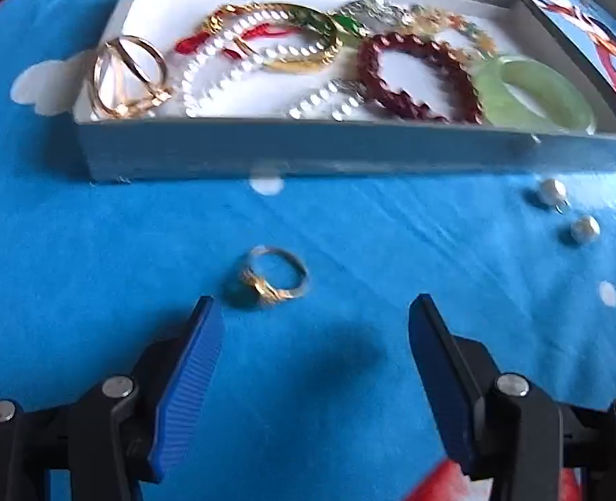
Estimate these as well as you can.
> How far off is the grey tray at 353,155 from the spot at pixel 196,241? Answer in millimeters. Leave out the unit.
67
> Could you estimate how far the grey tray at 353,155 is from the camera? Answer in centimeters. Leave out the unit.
15.8
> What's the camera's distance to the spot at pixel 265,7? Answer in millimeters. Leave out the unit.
211
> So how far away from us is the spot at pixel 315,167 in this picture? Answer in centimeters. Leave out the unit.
16.1
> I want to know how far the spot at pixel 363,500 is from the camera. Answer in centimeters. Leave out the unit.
10.8
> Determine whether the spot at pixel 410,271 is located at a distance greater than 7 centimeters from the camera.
yes
